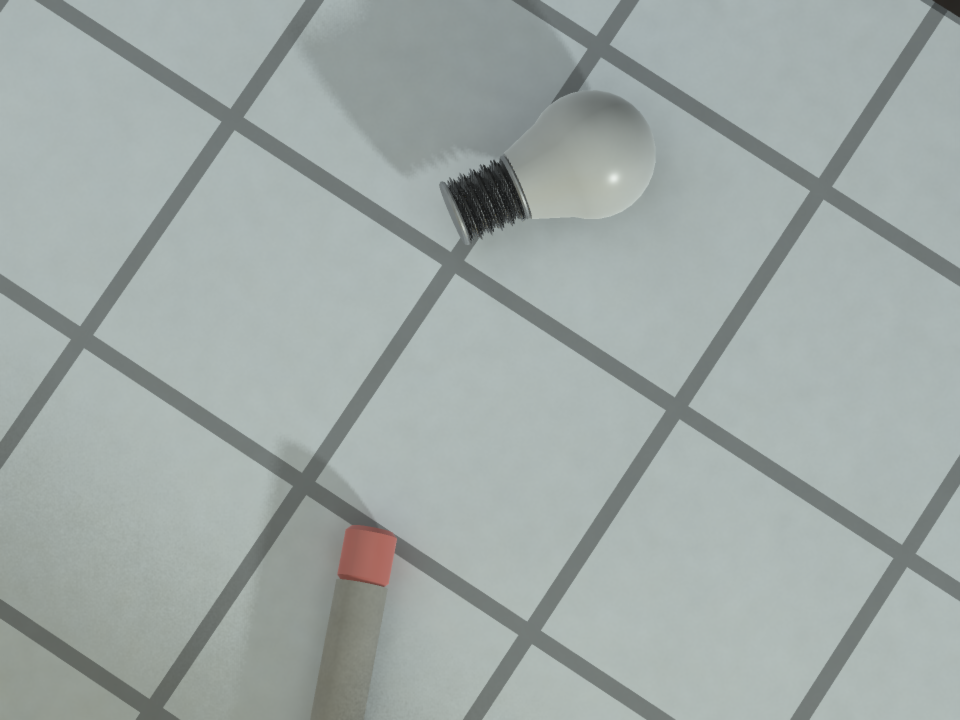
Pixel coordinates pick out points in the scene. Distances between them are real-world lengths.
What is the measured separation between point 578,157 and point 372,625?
0.098 meters

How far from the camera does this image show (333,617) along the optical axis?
58.8 cm

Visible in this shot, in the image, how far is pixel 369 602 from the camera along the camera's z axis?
1.926ft

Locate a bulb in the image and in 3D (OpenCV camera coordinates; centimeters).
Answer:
(560, 167), at (1.6, -3.7, 58.7)

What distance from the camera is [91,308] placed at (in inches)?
23.85

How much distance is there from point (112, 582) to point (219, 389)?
4.3cm

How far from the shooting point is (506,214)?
593 mm

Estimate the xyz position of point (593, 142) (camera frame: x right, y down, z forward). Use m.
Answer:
(0.022, -0.042, 0.585)

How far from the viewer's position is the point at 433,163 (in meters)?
0.611

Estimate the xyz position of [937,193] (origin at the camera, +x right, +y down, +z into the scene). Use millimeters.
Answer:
(91, -33, 610)

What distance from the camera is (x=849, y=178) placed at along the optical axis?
610mm

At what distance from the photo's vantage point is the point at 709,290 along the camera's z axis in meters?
0.606

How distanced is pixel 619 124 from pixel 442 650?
108 millimetres

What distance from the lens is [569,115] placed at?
1.930ft
